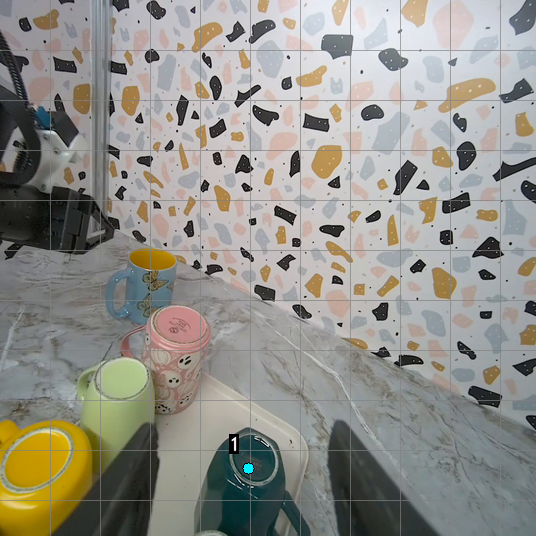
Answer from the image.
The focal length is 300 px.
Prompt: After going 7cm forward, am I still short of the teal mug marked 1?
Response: yes

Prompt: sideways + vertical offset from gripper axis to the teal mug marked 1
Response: right: 0.7cm and down: 18.8cm

